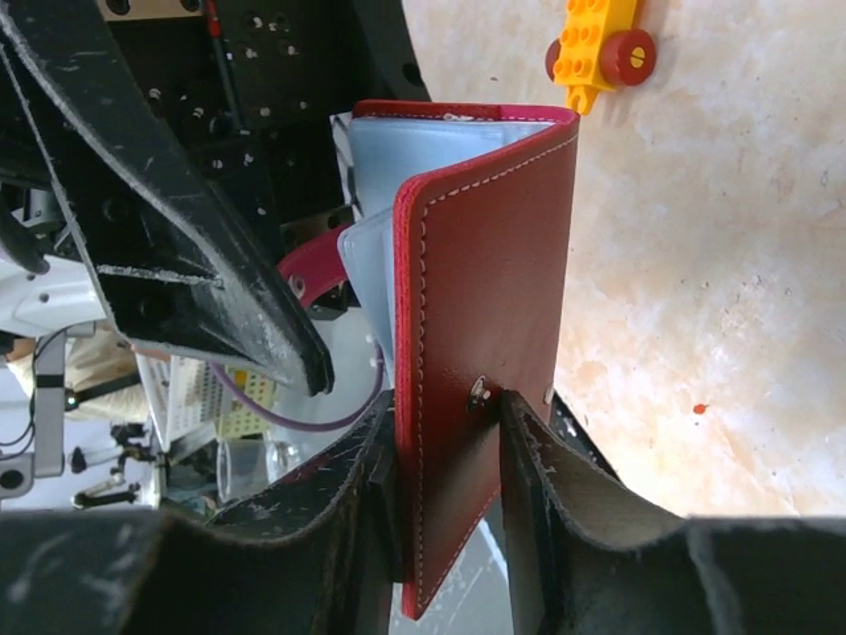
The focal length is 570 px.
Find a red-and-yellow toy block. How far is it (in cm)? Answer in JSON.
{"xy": [602, 56], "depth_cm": 29.1}
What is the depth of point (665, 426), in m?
0.288
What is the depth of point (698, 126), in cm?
27.3
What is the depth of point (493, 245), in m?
0.123
